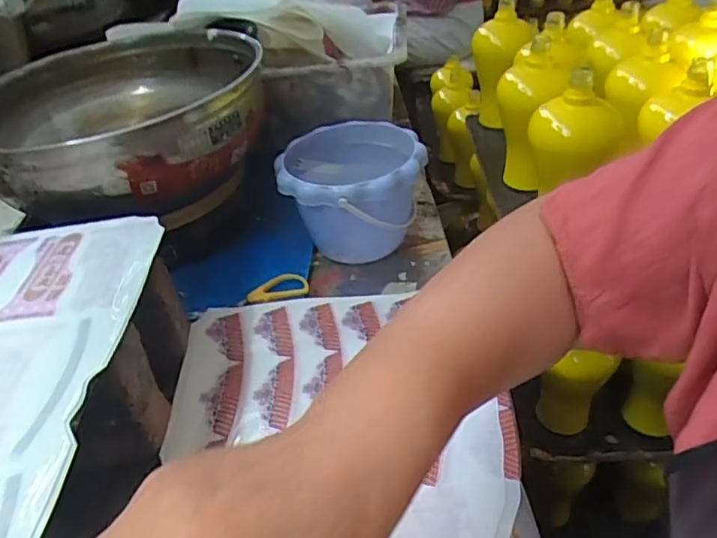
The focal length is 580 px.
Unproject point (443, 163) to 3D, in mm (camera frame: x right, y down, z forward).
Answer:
(237, -295, 1620)

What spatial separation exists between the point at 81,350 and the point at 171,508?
24.2 centimetres

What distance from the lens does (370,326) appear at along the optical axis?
56.7 centimetres

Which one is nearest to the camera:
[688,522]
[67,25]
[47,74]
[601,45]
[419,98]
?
[688,522]

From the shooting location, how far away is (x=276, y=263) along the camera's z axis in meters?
0.69

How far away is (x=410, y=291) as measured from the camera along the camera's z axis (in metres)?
0.61

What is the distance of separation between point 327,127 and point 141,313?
0.31 m

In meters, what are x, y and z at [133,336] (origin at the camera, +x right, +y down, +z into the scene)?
(-0.170, 0.051, 0.437)

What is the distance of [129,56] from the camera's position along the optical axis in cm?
75.5

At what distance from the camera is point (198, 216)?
63.5 cm

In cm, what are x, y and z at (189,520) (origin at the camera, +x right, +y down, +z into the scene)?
(-5.1, 7.5, 17.4)

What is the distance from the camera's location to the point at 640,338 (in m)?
0.31

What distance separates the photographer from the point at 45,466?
31.9 centimetres

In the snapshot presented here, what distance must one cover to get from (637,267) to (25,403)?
0.36 m

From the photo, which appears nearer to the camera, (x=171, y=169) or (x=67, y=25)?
(x=171, y=169)

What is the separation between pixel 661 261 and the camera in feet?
0.91

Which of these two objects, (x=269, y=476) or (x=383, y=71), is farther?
(x=383, y=71)

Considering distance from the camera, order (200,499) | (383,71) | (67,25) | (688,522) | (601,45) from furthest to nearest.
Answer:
(67,25), (601,45), (383,71), (688,522), (200,499)

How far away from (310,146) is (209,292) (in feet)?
0.67

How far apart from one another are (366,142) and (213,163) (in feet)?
0.64

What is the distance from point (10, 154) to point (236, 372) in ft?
0.90

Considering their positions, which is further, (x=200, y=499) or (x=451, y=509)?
(x=451, y=509)

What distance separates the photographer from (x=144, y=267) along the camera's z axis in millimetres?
455
